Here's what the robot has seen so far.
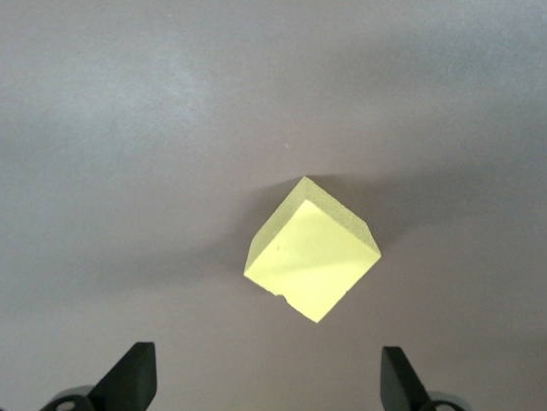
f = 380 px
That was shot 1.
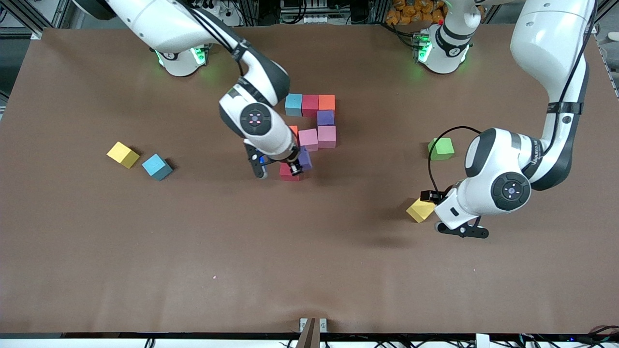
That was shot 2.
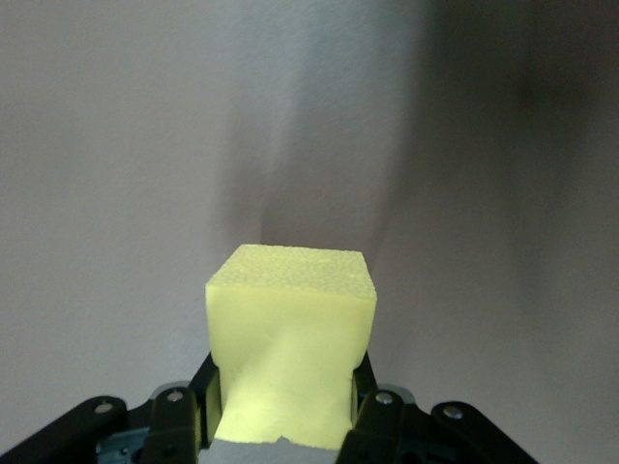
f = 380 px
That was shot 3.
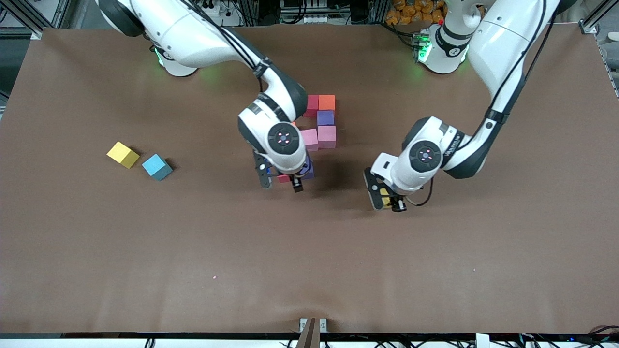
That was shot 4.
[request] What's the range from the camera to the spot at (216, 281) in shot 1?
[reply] approximately 0.307 meters
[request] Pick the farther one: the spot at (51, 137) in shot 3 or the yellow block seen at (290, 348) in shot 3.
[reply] the spot at (51, 137) in shot 3
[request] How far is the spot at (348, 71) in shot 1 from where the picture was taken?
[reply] approximately 0.253 meters
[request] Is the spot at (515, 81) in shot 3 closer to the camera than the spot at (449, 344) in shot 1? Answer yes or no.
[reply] yes
